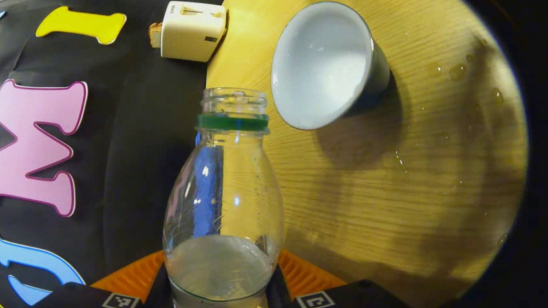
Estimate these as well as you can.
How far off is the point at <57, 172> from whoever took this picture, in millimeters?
about 221 millimeters
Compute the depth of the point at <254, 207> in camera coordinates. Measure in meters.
about 0.080 meters
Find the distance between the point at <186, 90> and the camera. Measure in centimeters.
about 42.7 centimeters
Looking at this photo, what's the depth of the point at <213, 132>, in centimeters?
about 7.8 centimeters
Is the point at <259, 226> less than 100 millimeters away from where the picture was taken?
yep
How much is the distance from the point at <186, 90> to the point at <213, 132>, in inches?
about 16.7 inches
